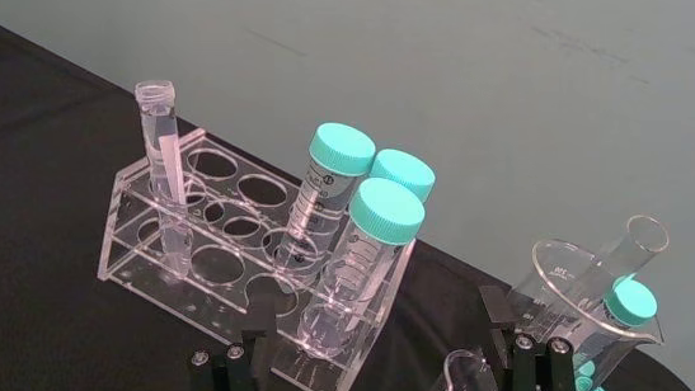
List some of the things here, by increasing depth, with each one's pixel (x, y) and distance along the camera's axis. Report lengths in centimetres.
1. centrifuge tube with teal cap: [386, 216]; 22.4 cm
2. clear plastic test tube: [155, 98]; 24.1 cm
3. centrifuge tube with teal cap: [630, 304]; 24.9 cm
4. centrifuge tube with teal cap: [341, 154]; 25.5 cm
5. clear plastic test tube: [590, 287]; 26.1 cm
6. centrifuge tube with teal cap: [403, 168]; 26.3 cm

